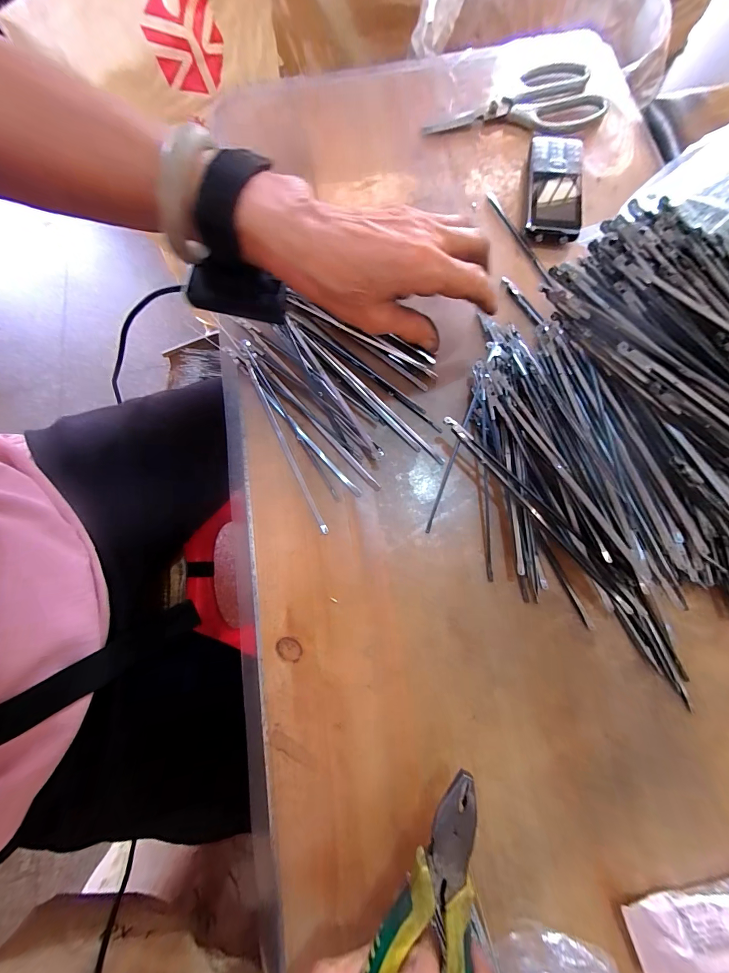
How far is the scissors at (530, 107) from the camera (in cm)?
37.9
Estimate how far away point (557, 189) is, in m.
0.331
